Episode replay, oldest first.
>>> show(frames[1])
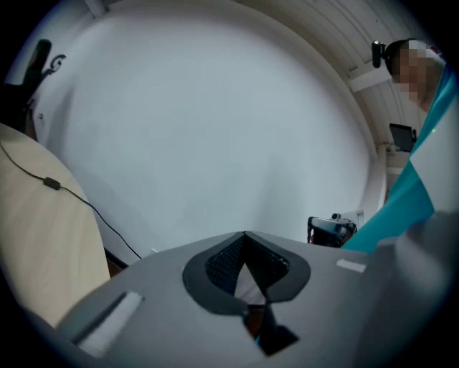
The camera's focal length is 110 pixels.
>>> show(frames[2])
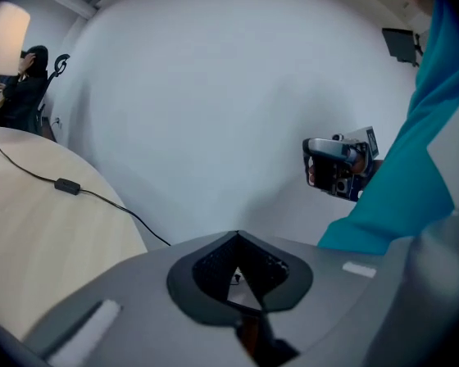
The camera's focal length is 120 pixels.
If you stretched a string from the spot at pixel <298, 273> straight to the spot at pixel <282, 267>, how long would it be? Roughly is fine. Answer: roughly 11 millimetres
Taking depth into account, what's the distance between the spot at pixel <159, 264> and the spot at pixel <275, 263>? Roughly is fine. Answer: roughly 67 millimetres
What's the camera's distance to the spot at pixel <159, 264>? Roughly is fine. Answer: roughly 58 millimetres
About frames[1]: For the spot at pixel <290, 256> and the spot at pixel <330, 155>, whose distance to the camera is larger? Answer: the spot at pixel <330, 155>
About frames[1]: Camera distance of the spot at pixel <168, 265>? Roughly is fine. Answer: roughly 49 millimetres
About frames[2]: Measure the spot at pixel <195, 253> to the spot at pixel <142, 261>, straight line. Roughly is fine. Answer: roughly 33 millimetres
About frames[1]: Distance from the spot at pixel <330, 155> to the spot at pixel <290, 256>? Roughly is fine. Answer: roughly 639 millimetres
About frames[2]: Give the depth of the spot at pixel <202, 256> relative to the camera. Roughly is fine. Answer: roughly 69 millimetres
